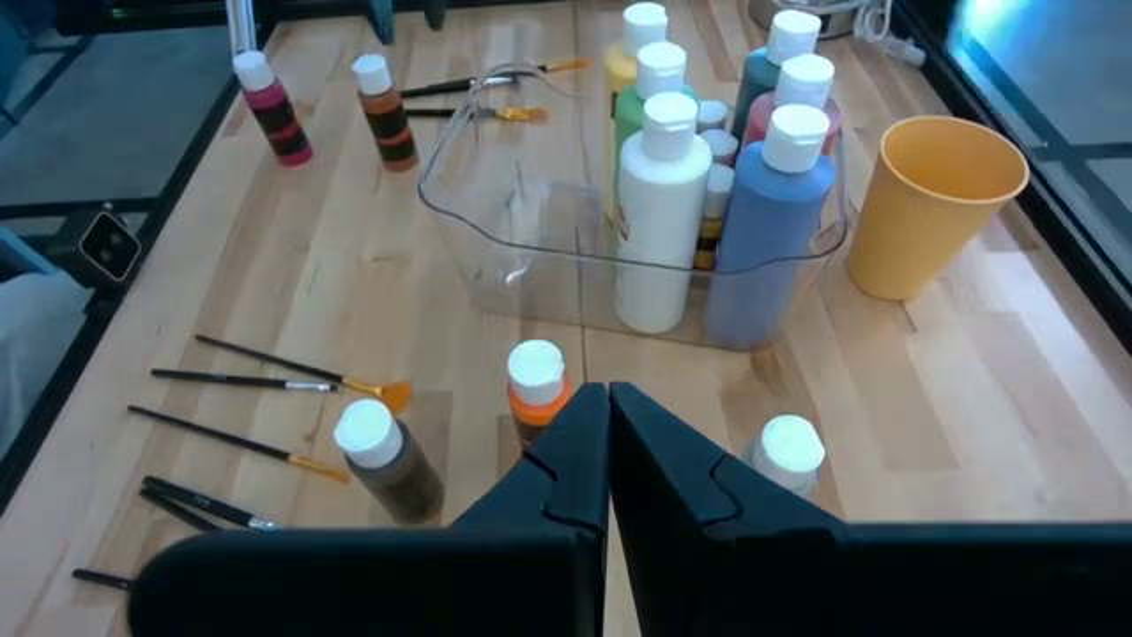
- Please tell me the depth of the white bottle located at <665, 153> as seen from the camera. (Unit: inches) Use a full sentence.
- The estimated depth of the white bottle located at <665, 153> from the camera is 11.2 in.
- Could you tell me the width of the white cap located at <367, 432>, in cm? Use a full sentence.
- To grasp the white cap located at <367, 432>, the gripper must open about 3.2 cm.
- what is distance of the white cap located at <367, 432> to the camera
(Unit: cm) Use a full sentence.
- In this image, the depth of the white cap located at <367, 432> is roughly 26.1 cm.
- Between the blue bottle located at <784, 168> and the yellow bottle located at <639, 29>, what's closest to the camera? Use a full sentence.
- Looking at the blue bottle located at <784, 168> and the yellow bottle located at <639, 29>, the camera sits closer to the blue bottle.
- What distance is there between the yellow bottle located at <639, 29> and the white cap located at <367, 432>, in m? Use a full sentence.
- The direct distance between the yellow bottle located at <639, 29> and the white cap located at <367, 432> works out to 0.273 m.
